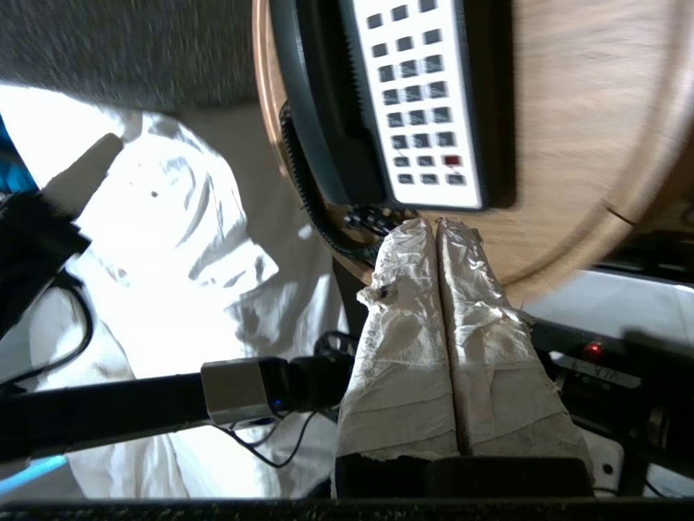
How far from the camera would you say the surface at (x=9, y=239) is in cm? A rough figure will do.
Approximately 35 centimetres.

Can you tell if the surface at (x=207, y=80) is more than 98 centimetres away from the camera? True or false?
False.

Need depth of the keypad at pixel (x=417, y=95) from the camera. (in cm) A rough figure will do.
Approximately 28 centimetres.

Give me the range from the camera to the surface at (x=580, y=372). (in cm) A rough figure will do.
Approximately 67 centimetres.

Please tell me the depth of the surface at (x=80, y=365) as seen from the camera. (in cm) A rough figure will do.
Approximately 141 centimetres.

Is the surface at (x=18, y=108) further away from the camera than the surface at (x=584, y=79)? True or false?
True.

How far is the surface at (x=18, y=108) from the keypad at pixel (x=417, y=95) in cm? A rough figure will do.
Approximately 62 centimetres.

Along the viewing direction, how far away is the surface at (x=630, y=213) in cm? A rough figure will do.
Approximately 23 centimetres.

